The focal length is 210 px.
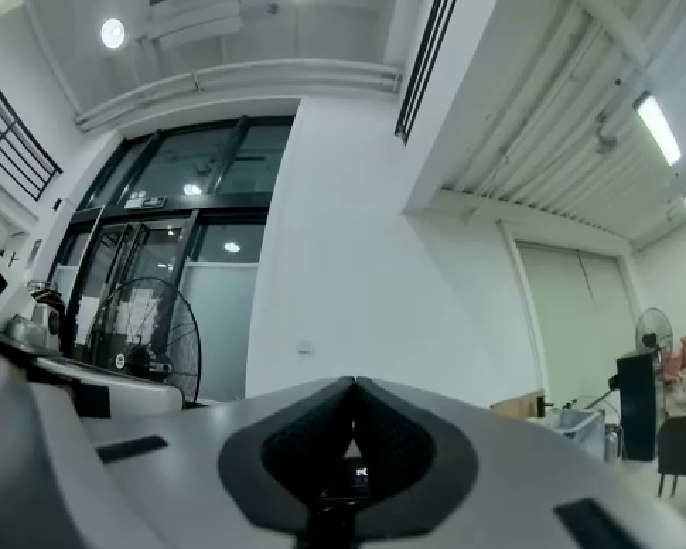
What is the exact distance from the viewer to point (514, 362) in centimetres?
136.0

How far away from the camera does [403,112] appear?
2.06 meters

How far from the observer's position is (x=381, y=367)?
132.5cm

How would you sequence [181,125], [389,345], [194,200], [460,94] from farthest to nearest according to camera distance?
[181,125]
[194,200]
[389,345]
[460,94]

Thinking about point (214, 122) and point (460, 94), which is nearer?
point (460, 94)

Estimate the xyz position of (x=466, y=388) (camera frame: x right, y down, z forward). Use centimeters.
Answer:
(86.9, 81.7, 128.1)

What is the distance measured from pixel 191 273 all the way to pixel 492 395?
2.78m

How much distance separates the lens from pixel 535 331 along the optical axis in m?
1.44

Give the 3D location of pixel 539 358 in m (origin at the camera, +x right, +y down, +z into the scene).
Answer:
(1.667, 0.726, 1.341)

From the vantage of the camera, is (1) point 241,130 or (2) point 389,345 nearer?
(2) point 389,345

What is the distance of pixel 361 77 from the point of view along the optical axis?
2.44 meters

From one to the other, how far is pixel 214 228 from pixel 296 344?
1.63 meters

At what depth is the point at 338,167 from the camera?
6.550 feet

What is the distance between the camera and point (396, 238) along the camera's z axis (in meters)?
1.72

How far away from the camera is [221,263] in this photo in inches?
73.96

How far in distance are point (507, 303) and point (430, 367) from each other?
936 millimetres

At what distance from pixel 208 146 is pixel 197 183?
0.82 m

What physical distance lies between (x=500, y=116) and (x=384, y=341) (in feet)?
6.08

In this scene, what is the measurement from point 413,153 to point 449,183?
1.870 ft

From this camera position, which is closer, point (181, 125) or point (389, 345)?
point (389, 345)

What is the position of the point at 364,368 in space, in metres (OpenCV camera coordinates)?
(0.135, 0.613, 1.318)

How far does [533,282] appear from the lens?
182.3 centimetres

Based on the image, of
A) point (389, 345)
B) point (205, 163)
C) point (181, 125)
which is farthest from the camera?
point (181, 125)
